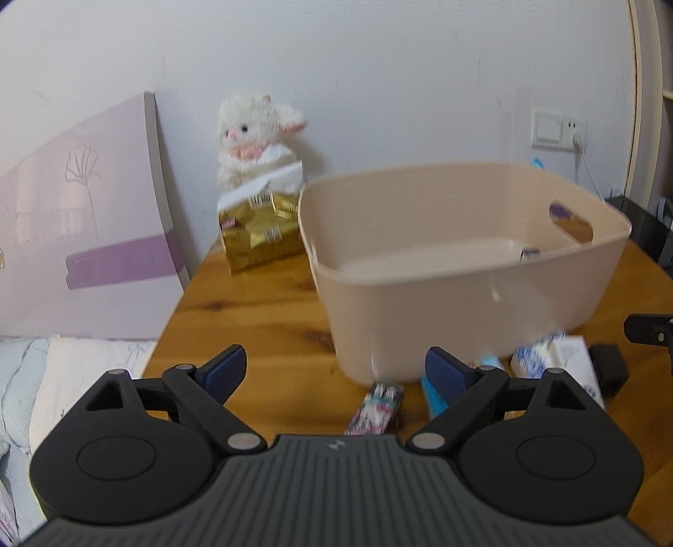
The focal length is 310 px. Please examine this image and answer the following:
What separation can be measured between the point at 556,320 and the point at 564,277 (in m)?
0.055

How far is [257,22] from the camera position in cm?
42.1

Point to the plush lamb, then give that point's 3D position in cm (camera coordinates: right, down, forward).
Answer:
(252, 139), at (-13.4, -21.4, 45.2)

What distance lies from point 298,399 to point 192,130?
21.64 inches

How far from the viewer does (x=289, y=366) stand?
27.2 centimetres

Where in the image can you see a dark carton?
(530, 253)

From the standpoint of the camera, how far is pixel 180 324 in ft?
1.097

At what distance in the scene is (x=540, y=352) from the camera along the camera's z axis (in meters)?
0.215

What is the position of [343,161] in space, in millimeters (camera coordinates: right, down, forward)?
(11, -221, 585)

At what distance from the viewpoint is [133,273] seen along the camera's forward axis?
0.582m

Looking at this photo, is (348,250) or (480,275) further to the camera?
(348,250)

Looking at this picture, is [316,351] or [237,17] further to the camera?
[237,17]

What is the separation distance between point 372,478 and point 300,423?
0.192 meters

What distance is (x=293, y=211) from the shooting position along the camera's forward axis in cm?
41.8

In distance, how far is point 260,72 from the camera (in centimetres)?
48.0

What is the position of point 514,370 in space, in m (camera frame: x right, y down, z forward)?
(0.148, 0.079, 0.225)

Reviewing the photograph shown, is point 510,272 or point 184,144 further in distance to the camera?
point 184,144

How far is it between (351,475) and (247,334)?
10.96 inches

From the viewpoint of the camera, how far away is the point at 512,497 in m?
0.039

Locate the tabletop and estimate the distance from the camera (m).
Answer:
(261, 319), 0.328 m
